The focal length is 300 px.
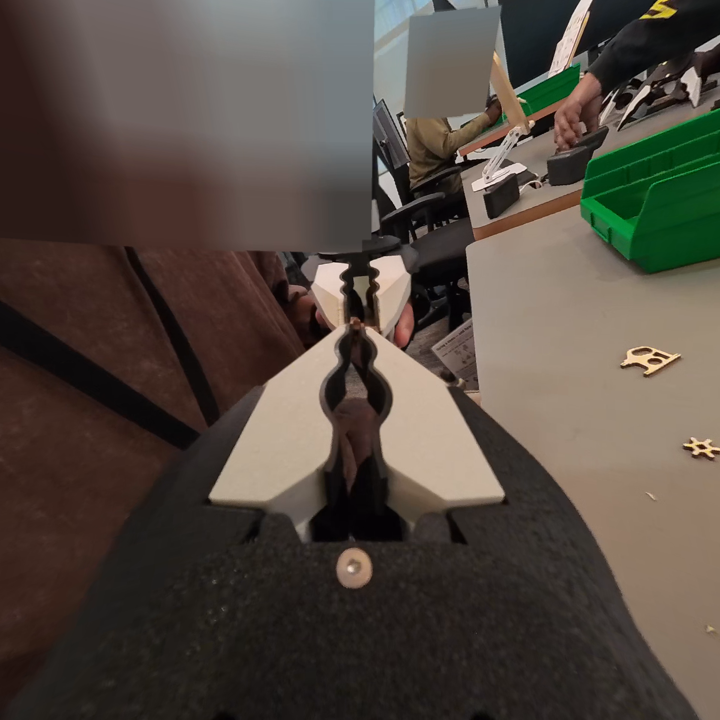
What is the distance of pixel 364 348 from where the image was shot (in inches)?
4.89

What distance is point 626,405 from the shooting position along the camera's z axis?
0.775 feet

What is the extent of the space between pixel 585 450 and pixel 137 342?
1.022 feet

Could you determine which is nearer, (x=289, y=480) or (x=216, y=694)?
(x=216, y=694)

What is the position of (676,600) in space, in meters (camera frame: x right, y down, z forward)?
(0.155, 0.117, 0.148)

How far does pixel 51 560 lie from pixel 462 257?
1197mm

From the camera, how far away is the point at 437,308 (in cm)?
161.5

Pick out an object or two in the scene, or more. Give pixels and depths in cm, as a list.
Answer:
- green bin (654, 210): 30.2 cm

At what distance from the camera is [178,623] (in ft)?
0.143

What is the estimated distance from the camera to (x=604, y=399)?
0.248 metres

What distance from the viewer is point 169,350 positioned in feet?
0.646

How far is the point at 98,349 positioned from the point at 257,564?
17.3 cm

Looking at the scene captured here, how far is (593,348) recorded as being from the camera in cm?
29.6

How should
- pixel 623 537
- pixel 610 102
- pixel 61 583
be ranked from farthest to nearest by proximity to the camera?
pixel 610 102 → pixel 623 537 → pixel 61 583

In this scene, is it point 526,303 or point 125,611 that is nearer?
point 125,611

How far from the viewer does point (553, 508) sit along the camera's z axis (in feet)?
0.203

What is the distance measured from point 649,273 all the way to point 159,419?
1.633 ft

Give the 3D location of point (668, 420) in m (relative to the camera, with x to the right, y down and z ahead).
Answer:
(0.219, 0.043, 0.214)
